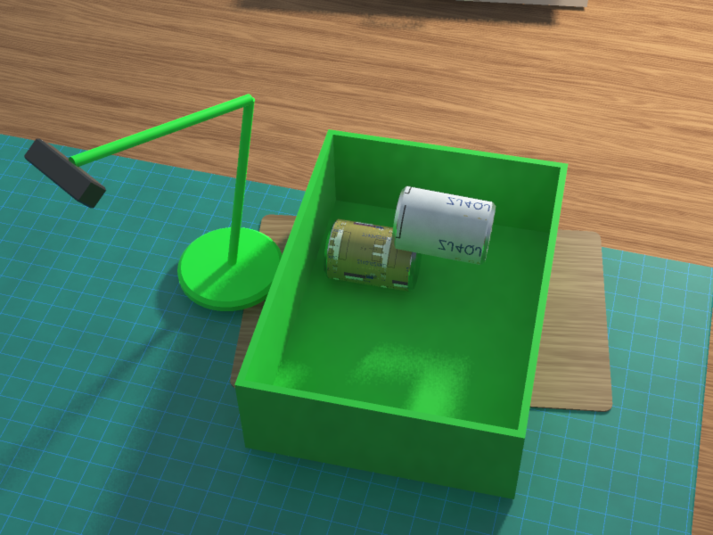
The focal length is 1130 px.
Along the camera's viewing axis, the can at (443, 225) is 1.29 m out.
The camera's distance to the spot at (500, 504) comes out to 1.21 m.
Depth comparison of the spot at (287, 163) and the spot at (59, 378): the farther is the spot at (287, 163).
The straight-line distance between the can at (443, 225) and the spot at (317, 279) is 0.21 m.
distance from the spot at (575, 84) to the spot at (500, 504) is roughly 1.98 m
The spot at (317, 279) has a depth from the camera of 1.42 m.
The spot at (575, 84) sits 2.99 m from the camera.
The camera's distance to the spot at (294, 346) comes out to 1.35 m.
